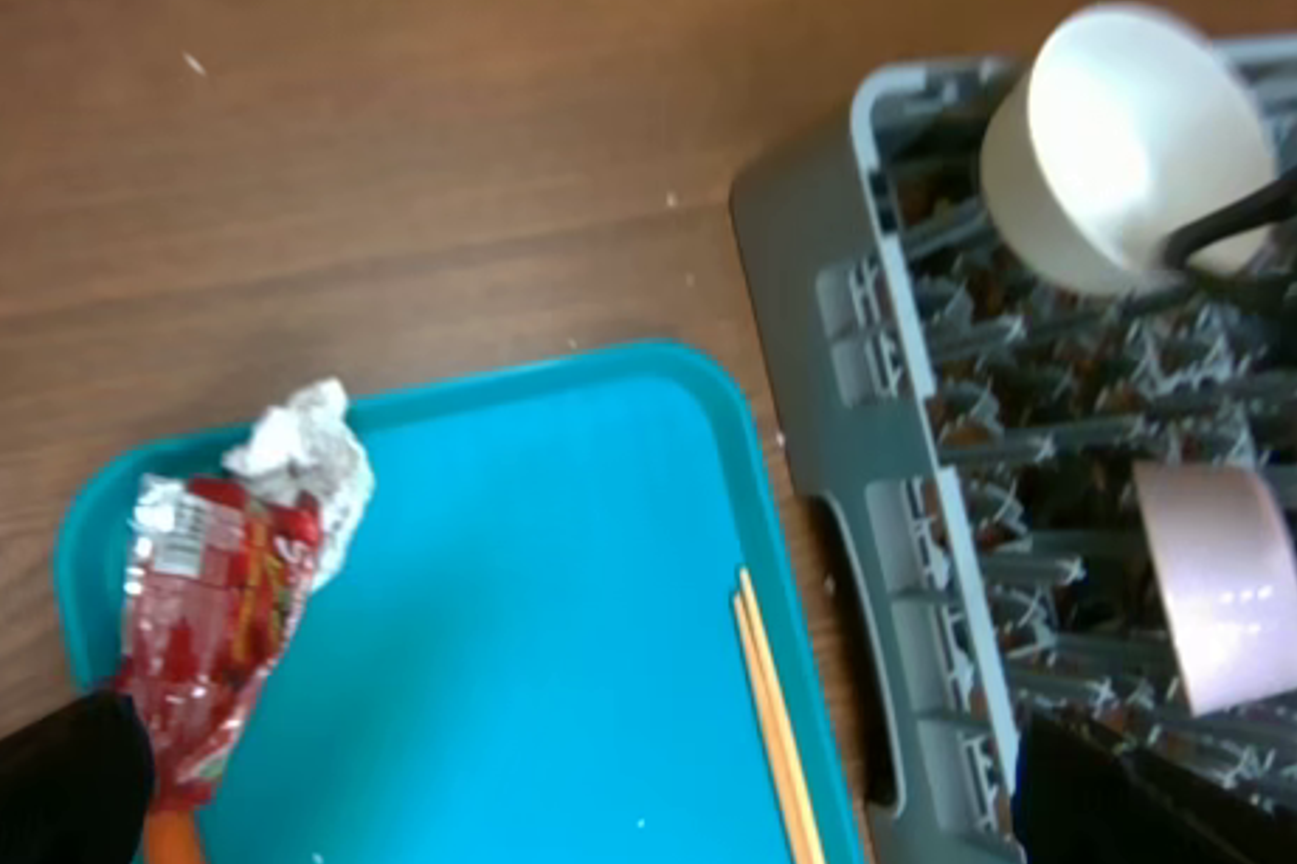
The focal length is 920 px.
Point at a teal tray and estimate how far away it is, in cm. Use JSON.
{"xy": [499, 766], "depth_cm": 40.0}
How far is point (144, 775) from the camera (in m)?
0.10
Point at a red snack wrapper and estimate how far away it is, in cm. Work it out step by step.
Location: (223, 561)
Opposite edges: (197, 805), (233, 483)
Span in pixels = sqrt((233 - 197)^2 + (805 - 483)^2) = 324 px
Actual span ≈ 12.4 cm
Depth = focal length * actual span / span in pixels = 920 * 12.4 / 324 = 35.2 cm
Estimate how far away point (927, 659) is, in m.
0.39
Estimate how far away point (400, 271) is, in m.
0.42
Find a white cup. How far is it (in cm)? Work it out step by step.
Location: (1129, 147)
Opposite edges: (1017, 255), (1215, 51)
Span in pixels = sqrt((1215 - 1017)^2 + (255 - 51)^2) = 284 px
Actual span ≈ 11.9 cm
Depth = focal length * actual span / span in pixels = 920 * 11.9 / 284 = 38.5 cm
